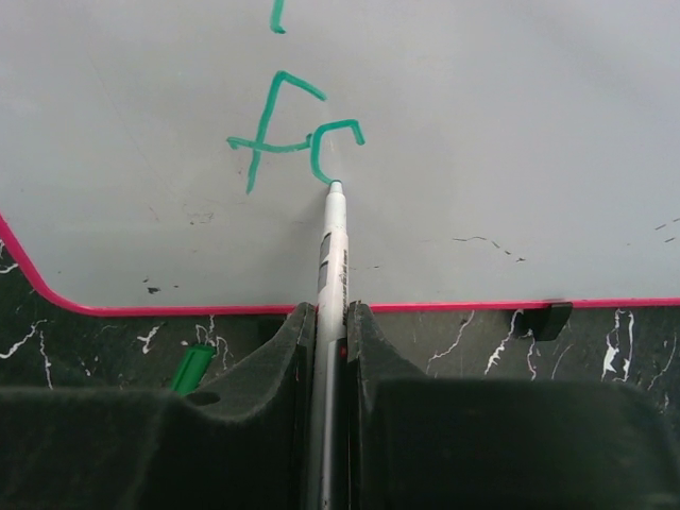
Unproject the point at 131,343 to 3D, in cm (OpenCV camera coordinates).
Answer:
(-11.5, 4.9, 25.8)

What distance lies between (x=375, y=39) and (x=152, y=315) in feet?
0.632

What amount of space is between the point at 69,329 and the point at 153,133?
148mm

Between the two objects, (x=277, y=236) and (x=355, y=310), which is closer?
(x=355, y=310)

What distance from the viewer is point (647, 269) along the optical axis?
236 millimetres

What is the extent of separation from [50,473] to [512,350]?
280 millimetres

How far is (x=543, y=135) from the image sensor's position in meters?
0.173

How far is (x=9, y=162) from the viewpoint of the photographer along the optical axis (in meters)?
0.170

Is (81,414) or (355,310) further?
(355,310)

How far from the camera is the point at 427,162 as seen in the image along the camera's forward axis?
18.0 cm

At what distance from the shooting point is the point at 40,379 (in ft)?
0.825

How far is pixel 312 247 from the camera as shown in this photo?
0.694 feet

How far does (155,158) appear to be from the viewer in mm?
173

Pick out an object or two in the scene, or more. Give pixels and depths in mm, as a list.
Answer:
- grey pen (334, 256): 153 mm

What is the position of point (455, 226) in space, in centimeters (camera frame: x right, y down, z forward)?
(5.2, -1.3, 20.7)

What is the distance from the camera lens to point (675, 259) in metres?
0.232

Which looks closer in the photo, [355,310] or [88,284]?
[355,310]

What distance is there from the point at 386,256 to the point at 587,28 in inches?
4.69
